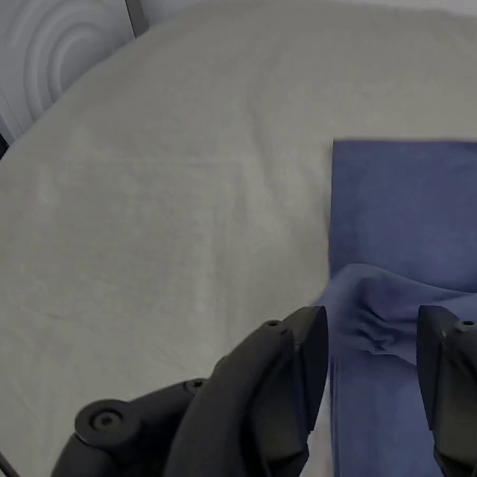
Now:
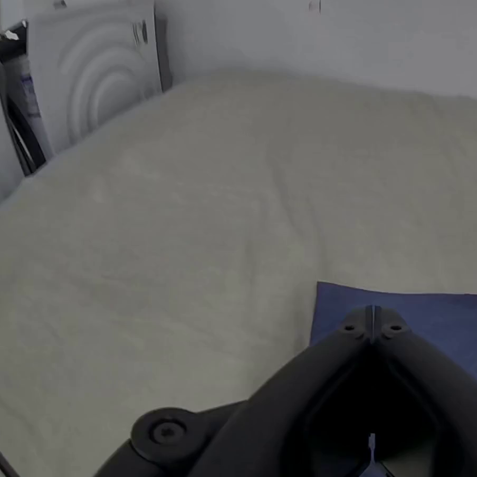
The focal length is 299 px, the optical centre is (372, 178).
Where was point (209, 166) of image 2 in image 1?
[167, 131]
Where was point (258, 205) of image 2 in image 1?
[223, 186]
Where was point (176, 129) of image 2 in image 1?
[136, 84]
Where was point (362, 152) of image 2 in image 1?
[367, 90]
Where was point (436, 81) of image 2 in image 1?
out of view
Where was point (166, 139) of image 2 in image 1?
[123, 100]
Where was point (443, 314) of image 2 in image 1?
out of view
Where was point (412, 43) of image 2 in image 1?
out of view
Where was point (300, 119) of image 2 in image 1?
[286, 50]
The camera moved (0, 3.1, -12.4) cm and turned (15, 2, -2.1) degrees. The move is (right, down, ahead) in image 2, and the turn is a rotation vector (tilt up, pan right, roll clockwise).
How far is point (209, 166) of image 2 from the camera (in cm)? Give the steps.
Same point in image 1: (167, 131)
Lens distortion: too large to triangulate
Estimated depth ≈ 41.3 cm
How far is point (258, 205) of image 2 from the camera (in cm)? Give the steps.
Same point in image 1: (223, 186)
Lens distortion: too large to triangulate
Estimated depth ≈ 35.3 cm
